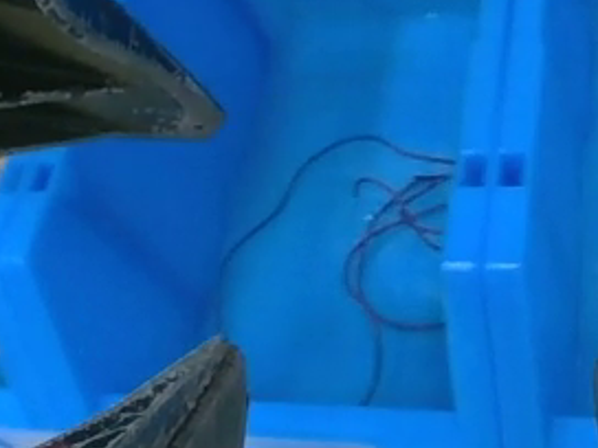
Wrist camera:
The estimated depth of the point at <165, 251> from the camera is 375 millimeters.
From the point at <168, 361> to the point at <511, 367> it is 159 millimeters.
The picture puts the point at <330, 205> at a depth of 411 millimeters.
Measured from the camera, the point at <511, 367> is 259 millimeters away.
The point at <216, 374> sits 130 millimeters from the camera.
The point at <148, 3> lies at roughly 368 millimeters from the camera.
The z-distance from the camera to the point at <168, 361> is 376 millimeters.
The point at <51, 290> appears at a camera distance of 314 millimeters.
